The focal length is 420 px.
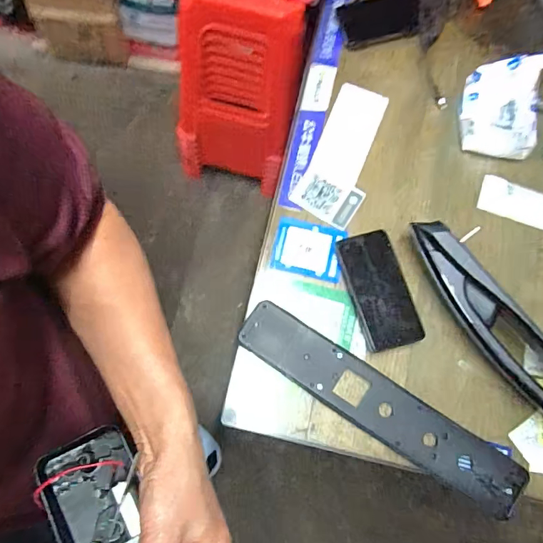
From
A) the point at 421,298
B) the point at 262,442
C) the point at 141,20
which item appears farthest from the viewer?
the point at 141,20

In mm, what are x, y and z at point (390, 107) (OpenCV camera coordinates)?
(180, -244, 697)

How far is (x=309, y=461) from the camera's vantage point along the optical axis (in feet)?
4.170

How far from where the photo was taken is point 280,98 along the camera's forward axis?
1.154 m

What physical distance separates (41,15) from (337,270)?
1.640 m

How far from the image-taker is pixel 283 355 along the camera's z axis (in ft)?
1.791

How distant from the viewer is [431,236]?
0.560 m

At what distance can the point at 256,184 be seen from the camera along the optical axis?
151.6 cm

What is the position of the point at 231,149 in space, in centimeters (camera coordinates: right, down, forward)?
(-13.0, -37.0, 136.5)

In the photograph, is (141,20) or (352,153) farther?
(141,20)

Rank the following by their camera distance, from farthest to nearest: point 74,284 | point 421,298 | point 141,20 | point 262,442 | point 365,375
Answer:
point 141,20 > point 262,442 > point 421,298 > point 365,375 > point 74,284

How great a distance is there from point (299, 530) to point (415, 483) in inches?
16.44

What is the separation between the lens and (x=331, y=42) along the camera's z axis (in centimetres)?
73.0

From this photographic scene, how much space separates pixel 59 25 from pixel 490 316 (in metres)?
1.774

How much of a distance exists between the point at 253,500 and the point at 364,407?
846mm

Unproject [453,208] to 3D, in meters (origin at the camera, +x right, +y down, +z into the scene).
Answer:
(0.281, -0.092, 0.695)

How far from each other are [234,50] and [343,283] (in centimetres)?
74.9

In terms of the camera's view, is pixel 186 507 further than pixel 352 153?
No

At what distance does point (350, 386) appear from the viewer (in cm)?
54.4

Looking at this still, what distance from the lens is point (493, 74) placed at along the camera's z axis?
68.6cm

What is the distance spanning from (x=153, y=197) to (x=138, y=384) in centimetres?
130.9

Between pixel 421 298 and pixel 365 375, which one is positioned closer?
pixel 365 375

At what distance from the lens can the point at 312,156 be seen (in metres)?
0.658
